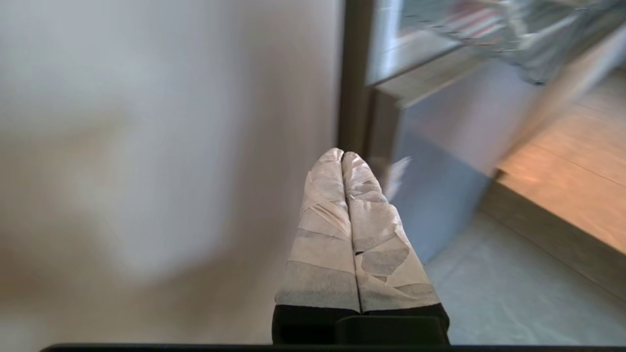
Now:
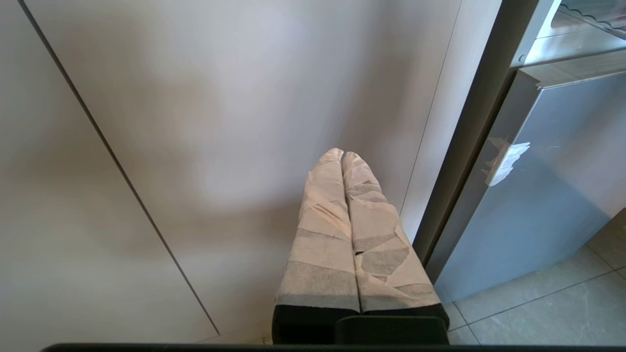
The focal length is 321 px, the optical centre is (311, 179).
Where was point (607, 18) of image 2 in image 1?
[441, 21]
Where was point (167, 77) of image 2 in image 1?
out of view
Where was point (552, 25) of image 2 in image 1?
[396, 36]
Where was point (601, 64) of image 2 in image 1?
[448, 65]
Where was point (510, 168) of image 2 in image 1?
[397, 185]
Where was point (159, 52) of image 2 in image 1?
out of view
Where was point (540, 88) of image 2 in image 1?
[401, 106]
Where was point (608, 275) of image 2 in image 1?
[497, 228]
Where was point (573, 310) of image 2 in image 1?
[481, 271]
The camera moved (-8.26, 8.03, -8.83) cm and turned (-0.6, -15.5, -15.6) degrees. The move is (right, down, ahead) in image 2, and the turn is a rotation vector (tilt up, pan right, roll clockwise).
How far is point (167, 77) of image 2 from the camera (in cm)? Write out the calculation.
Match in image 1: out of view, so can't triangulate
Depth ≈ 35.7 cm
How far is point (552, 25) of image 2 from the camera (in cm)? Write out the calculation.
Match in image 1: (396, 36)
Lens distortion: small
Corrected for the turn = (396, 36) rotated by (0.6, 15.5, 15.6) degrees = (542, 57)
Shift in y = 57 - 25 = 32 px
Pixels from centre = 57 - 179 = -122 px
Depth = (focal length * move down - pixels from centre * move ahead) / shift = (321 * 8.03 - (-122) * (-8.83)) / 32 = (2577.63 - 1077.26) / 32 = 1500.37 / 32 = 46.9 cm
